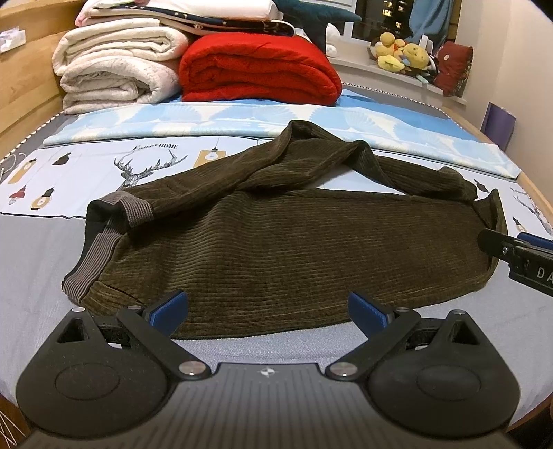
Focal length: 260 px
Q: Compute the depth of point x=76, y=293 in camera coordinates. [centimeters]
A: 25.5
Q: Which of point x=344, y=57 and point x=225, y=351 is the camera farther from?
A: point x=344, y=57
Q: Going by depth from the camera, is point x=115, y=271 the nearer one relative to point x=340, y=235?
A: yes
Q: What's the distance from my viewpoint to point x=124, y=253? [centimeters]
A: 32.1
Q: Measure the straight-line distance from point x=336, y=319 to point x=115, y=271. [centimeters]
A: 29.3
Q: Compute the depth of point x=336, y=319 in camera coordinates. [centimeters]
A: 28.7
